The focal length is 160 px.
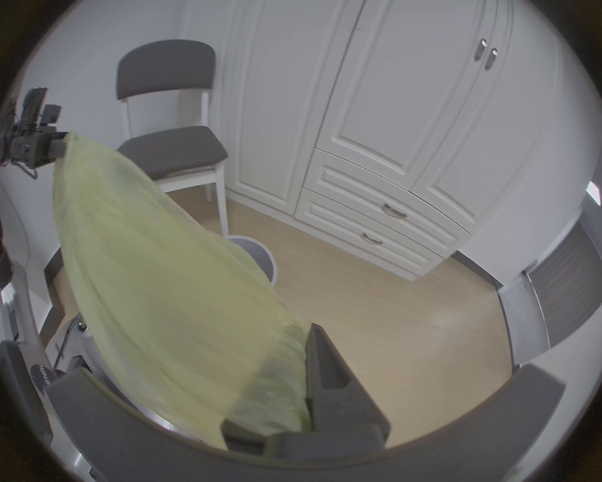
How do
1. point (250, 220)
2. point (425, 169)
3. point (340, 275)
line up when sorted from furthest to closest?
point (250, 220), point (340, 275), point (425, 169)

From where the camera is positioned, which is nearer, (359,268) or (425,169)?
(425,169)

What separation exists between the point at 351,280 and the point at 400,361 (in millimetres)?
442

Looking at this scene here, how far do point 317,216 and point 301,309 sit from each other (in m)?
0.428

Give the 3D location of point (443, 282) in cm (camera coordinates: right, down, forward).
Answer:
(104.2, 30.3, 93.4)

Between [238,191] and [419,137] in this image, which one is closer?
[419,137]

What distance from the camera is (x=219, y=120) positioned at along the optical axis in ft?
1.901

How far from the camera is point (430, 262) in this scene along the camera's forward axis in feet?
2.304

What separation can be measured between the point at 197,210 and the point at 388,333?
1147mm

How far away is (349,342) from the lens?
22.35 inches

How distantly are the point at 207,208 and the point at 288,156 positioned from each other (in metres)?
0.539

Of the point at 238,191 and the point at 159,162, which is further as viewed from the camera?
the point at 238,191

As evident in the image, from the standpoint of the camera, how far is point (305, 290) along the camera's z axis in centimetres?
67.4

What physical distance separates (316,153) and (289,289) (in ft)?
1.801

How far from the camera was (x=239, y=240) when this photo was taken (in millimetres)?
470

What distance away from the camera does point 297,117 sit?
1.636 ft

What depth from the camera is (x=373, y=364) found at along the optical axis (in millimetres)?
523

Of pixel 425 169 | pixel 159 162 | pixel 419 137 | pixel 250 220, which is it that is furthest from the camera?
pixel 250 220

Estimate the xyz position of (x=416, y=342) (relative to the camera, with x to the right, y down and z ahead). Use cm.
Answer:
(56.4, 49.4, 61.2)

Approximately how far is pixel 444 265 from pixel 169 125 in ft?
7.463

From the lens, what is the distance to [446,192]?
47.7cm

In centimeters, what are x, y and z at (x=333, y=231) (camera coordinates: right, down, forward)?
(16.1, -5.1, 80.3)

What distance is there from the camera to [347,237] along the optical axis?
0.797m
